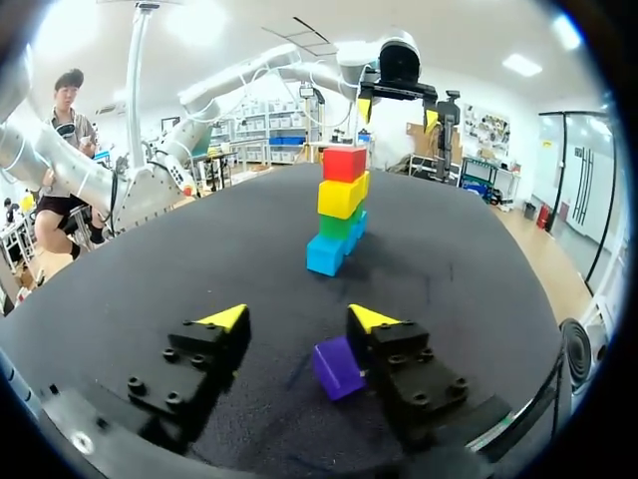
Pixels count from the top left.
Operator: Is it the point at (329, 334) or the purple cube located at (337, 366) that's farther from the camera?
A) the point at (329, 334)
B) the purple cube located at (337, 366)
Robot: A) the point at (329, 334)
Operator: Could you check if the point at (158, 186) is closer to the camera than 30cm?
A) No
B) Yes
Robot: A) No
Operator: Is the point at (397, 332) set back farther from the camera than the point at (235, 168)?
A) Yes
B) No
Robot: B) No
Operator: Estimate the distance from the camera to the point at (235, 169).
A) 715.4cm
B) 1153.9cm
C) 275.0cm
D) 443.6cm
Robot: D) 443.6cm
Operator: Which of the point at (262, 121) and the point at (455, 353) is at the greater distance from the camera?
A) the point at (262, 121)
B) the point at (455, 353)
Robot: A) the point at (262, 121)
